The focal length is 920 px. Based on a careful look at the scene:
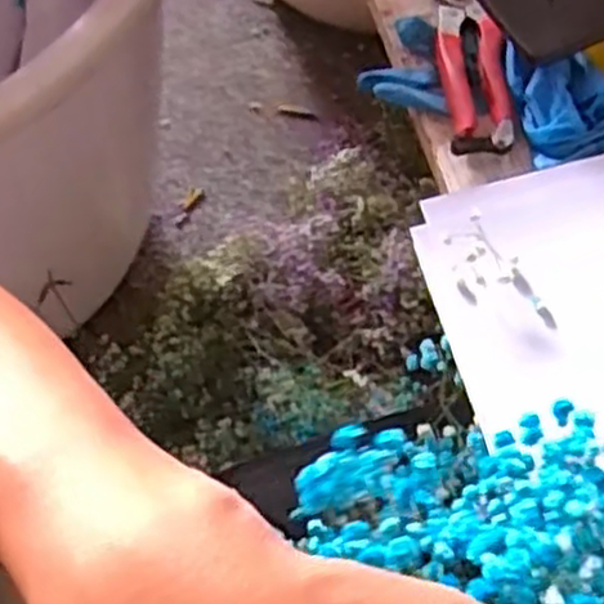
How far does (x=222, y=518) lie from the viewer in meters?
0.238

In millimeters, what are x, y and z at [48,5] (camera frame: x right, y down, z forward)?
(-227, -265, 816)

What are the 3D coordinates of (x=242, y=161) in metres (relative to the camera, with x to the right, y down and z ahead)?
(-0.088, -0.209, 1.361)

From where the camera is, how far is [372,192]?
1248 millimetres

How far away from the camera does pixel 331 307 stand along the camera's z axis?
116.4 cm

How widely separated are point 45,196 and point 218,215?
1.963 feet

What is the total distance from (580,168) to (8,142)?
39.1 cm

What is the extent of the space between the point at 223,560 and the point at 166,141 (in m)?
1.180

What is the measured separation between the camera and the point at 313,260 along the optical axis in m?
1.167

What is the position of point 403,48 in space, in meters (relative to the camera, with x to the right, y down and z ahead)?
(0.070, -0.174, 0.619)

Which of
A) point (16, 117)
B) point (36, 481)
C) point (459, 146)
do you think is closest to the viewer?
point (36, 481)

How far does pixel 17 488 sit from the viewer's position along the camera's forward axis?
24.7 cm

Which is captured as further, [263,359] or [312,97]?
[312,97]

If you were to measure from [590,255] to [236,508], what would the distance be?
0.340 m

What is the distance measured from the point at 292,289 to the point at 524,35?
64.2cm

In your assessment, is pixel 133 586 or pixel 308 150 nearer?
pixel 133 586

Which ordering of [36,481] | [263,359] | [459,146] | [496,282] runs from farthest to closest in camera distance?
[263,359] > [459,146] > [496,282] > [36,481]

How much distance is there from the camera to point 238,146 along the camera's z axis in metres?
1.376

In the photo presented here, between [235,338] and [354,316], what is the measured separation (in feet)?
0.504

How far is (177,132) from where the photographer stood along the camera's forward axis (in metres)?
1.373

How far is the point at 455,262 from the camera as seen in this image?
0.504m

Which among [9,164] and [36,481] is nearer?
[36,481]

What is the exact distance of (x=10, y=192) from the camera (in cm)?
68.9
